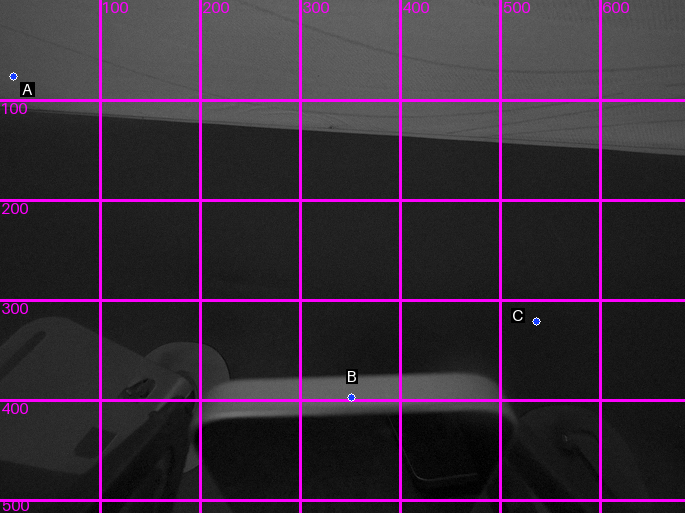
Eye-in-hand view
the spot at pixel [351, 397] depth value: 0.058 m.
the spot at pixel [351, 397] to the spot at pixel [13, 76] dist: 0.487 m.
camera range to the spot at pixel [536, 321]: 0.234 m.
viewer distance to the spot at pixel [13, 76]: 0.299 m.
